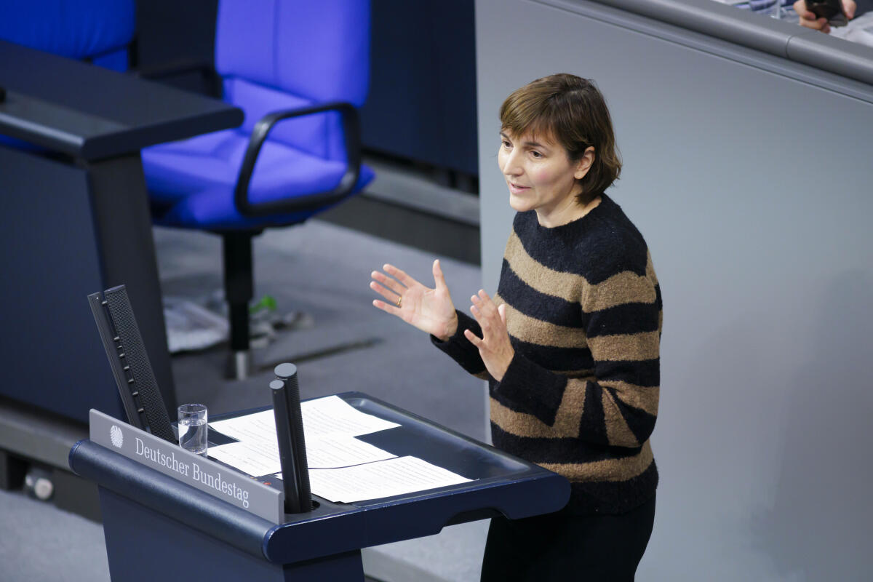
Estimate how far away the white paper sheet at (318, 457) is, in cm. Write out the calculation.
Opposite edges: (217, 460), (391, 453)
Actual span: about 28.1 cm
Span in pixels = sqrt((391 - 217)^2 + (460 - 453)^2) = 174 px
Focal length: about 4810 px
Depth = focal length * actual span / span in pixels = 4810 * 28.1 / 174 = 776.8 cm
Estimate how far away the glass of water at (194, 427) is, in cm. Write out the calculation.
Opposite edges: (193, 403), (192, 453)
Actual span: about 8.1 cm
Span in pixels = sqrt((193 - 192)^2 + (453 - 403)^2) = 50 px
Depth = focal length * actual span / span in pixels = 4810 * 8.1 / 50 = 779.2 cm
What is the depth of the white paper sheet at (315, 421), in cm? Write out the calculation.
Opposite edges: (210, 427), (380, 418)
Actual span: about 28.1 cm
Span in pixels = sqrt((380 - 210)^2 + (427 - 418)^2) = 170 px
Depth = focal length * actual span / span in pixels = 4810 * 28.1 / 170 = 795.1 cm
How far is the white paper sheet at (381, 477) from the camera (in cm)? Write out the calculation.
Opposite edges: (313, 493), (458, 473)
Actual span: about 23.2 cm
Span in pixels = sqrt((458 - 313)^2 + (493 - 473)^2) = 146 px
Depth = focal length * actual span / span in pixels = 4810 * 23.2 / 146 = 764.3 cm
